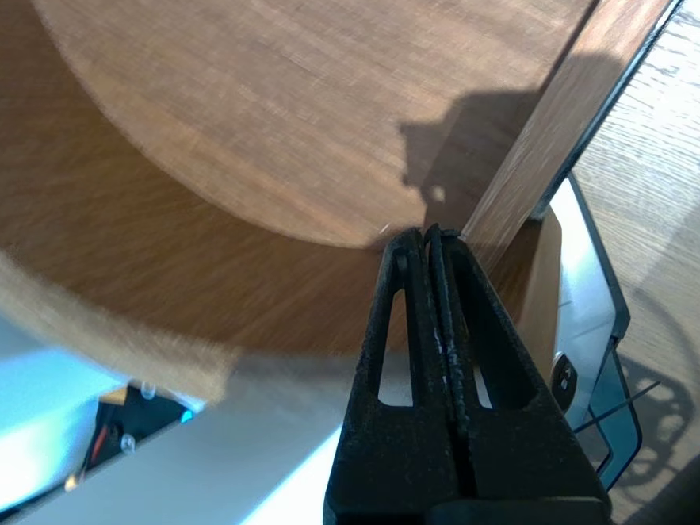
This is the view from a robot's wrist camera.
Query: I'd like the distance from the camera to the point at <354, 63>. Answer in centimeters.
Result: 18.8 centimeters
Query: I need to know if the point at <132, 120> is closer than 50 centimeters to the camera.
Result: yes
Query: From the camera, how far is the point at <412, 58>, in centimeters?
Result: 18.0 centimeters
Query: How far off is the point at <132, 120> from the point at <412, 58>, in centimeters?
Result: 12.8 centimeters
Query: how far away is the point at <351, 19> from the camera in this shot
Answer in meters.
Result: 0.185 meters
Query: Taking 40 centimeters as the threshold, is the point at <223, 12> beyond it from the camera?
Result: no
